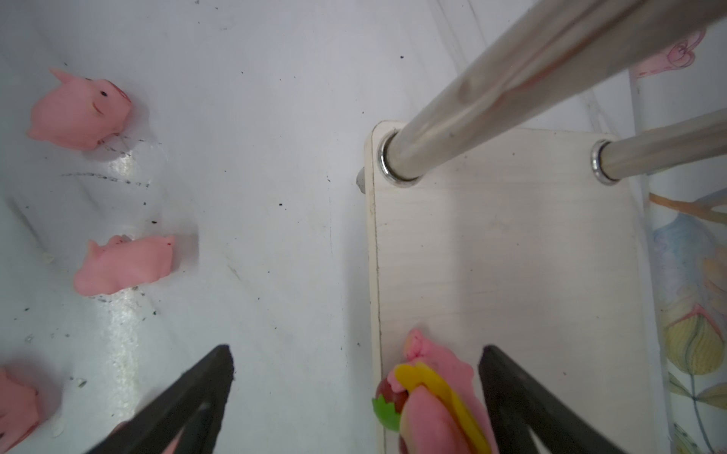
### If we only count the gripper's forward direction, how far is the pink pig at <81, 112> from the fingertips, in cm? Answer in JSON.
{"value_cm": 9.7}

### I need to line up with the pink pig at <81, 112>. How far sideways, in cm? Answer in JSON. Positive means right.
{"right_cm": -15.6}

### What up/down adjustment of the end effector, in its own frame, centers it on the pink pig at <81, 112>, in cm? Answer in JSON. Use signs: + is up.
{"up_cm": 7.1}

